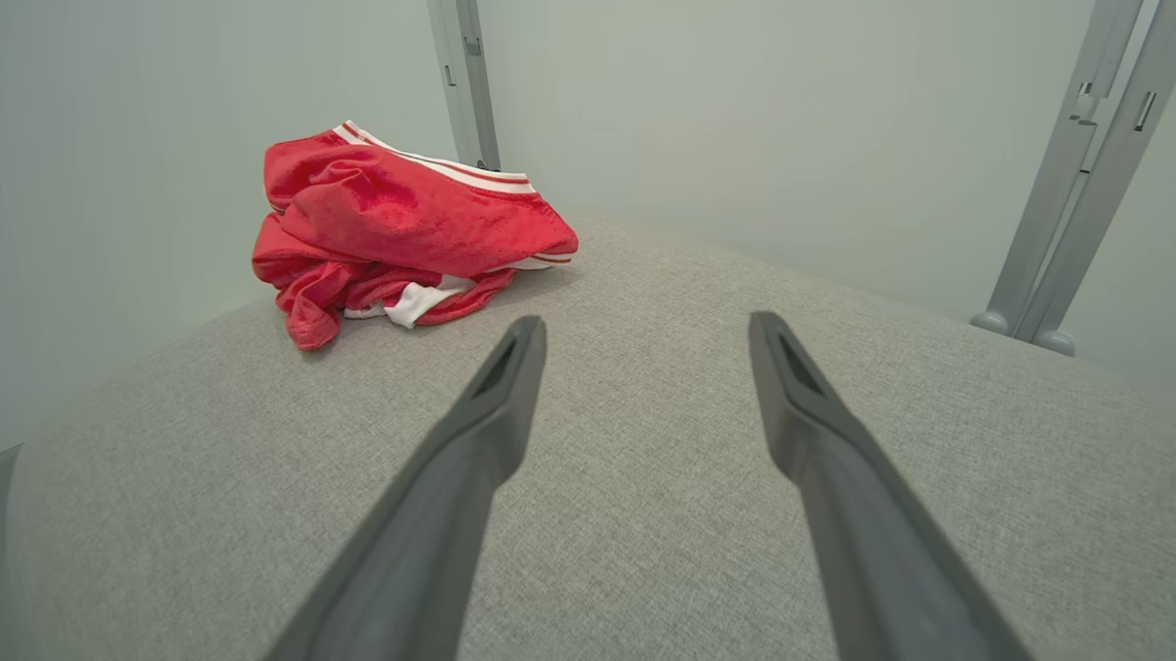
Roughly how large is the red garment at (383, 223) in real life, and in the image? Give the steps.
Real span ≈ 19.5 cm
Endpoints: (254, 250), (535, 193)
Span in the image = √((535 − 254)² + (250 − 193)²) = 287 px
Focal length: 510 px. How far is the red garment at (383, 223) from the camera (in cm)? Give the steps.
Distance = focal length × real span / span in the image = 510 × 19.5 / 287 = 34.7 cm
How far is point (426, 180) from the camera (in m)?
0.35
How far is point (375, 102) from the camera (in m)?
0.87
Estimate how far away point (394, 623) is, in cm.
5.4
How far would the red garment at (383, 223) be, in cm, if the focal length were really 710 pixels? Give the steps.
Distance = focal length × real span / span in the image = 710 × 19.5 / 287 = 48.2 cm
